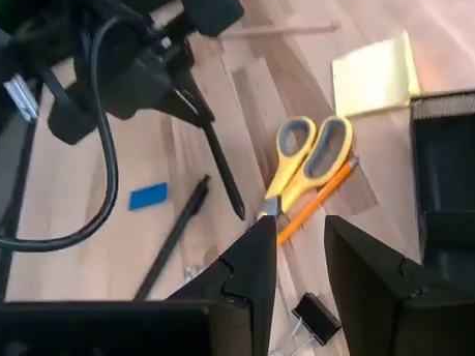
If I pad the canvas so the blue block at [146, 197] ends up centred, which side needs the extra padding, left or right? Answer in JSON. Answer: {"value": "left"}
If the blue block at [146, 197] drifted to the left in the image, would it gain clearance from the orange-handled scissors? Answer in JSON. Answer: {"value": "yes"}
